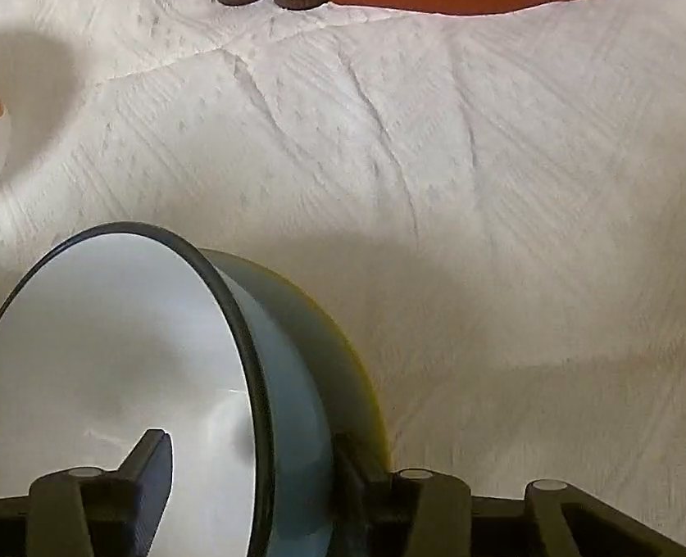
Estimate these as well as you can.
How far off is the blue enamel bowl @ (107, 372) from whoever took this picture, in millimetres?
172 millimetres
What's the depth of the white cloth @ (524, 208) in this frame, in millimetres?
255 millimetres
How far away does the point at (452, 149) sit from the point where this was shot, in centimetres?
27.5 centimetres
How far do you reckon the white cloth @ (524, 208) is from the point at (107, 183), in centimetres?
21.2 centimetres
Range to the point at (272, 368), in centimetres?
11.1 centimetres
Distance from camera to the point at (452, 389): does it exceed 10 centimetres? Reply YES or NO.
YES
